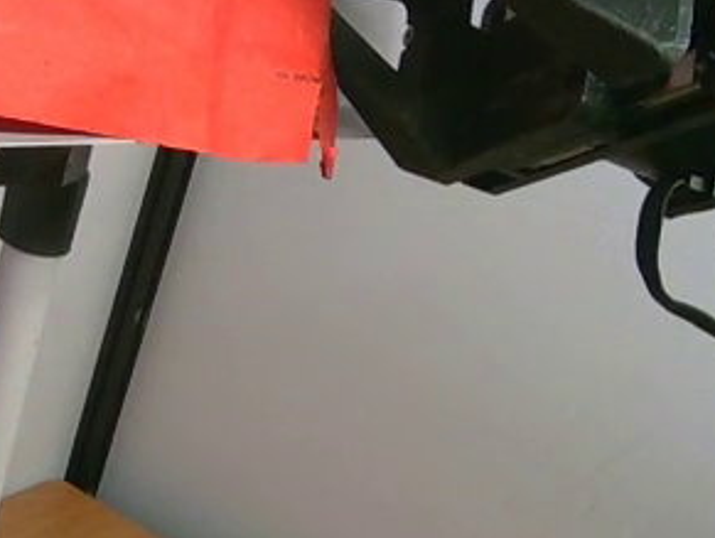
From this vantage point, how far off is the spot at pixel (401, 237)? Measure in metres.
0.873
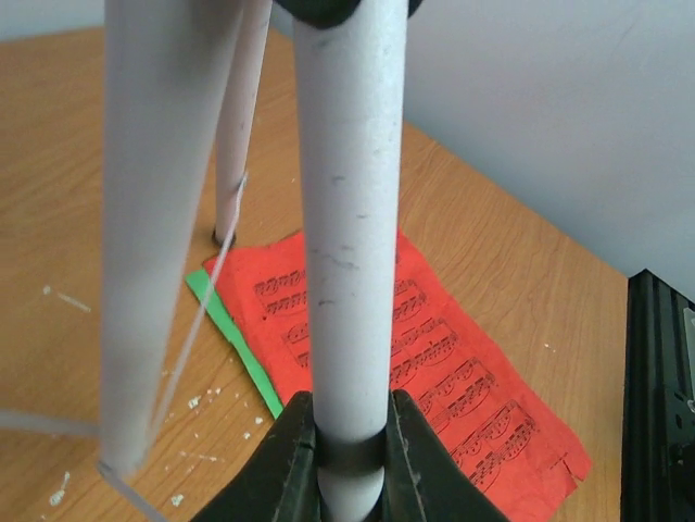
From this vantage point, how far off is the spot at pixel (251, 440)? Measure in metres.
0.271
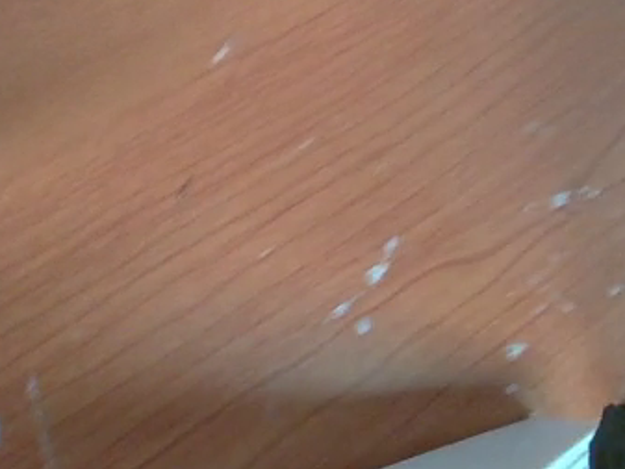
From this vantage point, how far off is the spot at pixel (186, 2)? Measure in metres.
0.196
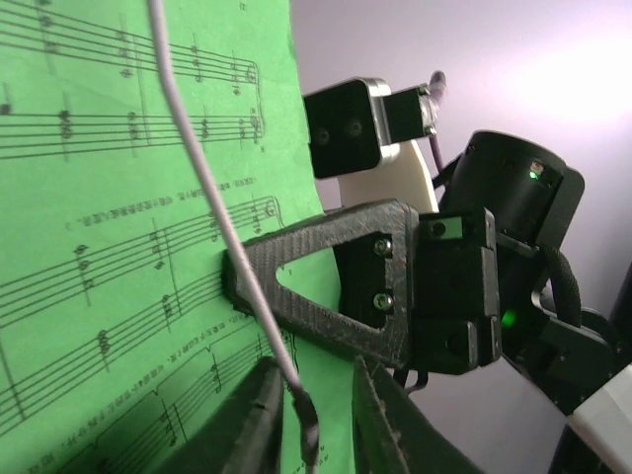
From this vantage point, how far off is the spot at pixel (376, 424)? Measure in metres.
0.063
